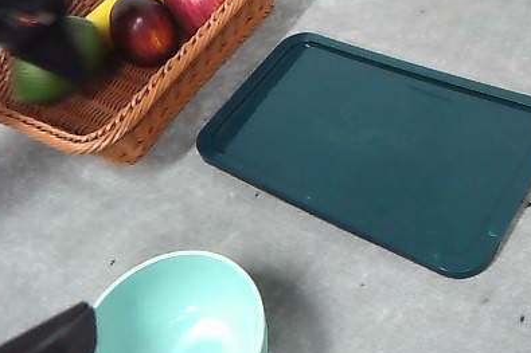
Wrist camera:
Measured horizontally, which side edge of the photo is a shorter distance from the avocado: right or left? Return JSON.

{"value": "left"}

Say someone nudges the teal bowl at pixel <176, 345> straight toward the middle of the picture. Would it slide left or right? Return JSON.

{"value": "right"}

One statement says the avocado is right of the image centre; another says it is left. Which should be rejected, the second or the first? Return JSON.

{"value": "the first"}

